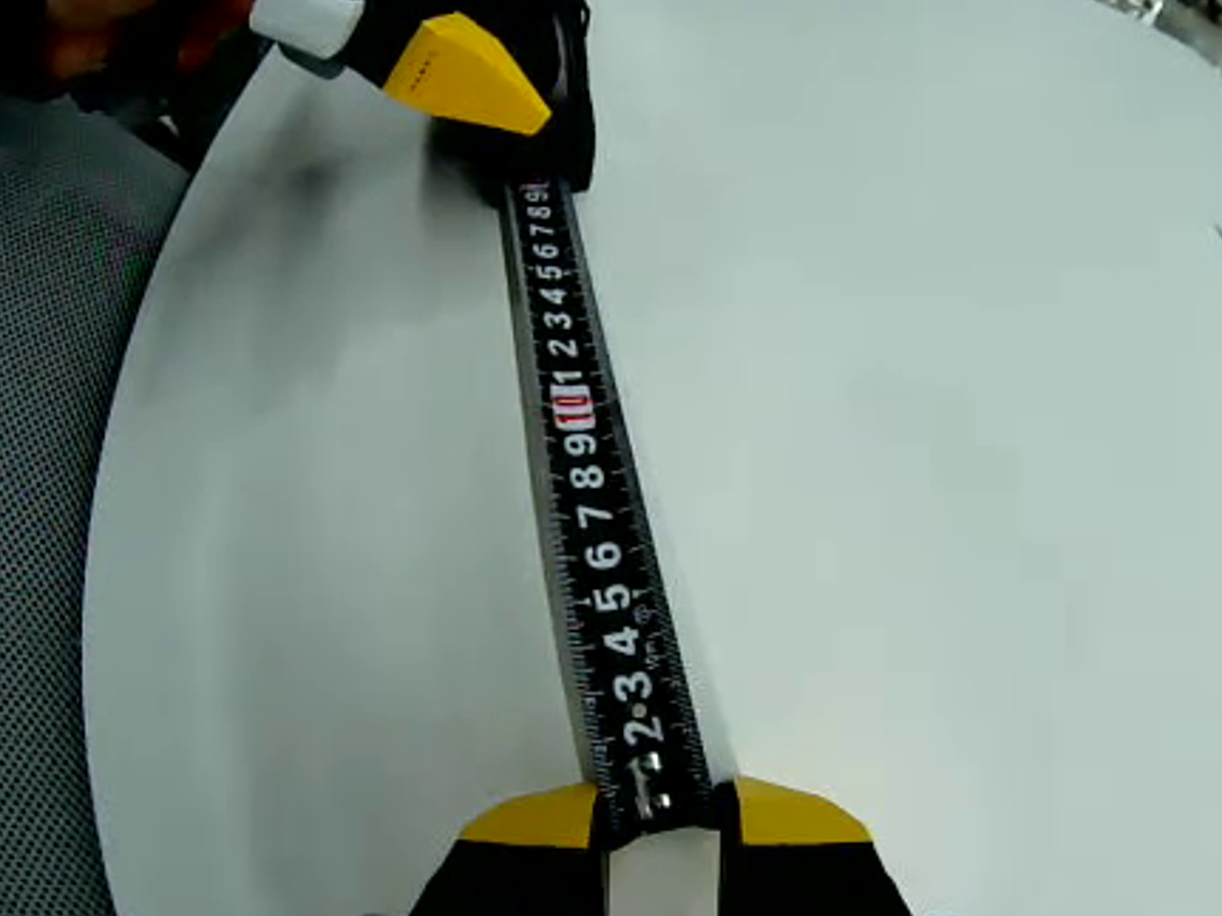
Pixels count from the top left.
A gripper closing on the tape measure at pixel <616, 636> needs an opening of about 0.02m.
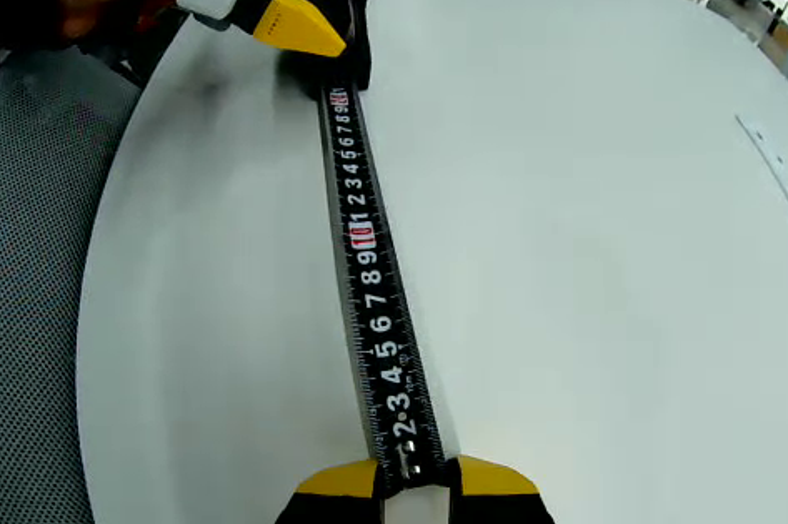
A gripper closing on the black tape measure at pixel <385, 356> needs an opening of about 0.02m.
